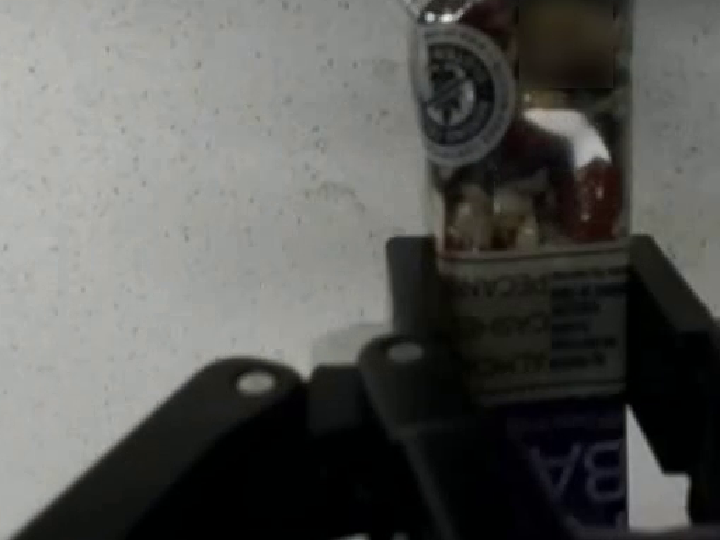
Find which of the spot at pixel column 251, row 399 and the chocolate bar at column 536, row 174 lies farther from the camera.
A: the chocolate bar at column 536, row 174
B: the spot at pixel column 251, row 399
A
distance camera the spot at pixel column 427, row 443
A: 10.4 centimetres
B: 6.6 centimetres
A
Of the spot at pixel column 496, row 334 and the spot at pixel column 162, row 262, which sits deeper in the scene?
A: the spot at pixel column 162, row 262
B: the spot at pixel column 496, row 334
A
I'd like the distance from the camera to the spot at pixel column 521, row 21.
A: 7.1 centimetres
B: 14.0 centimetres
B
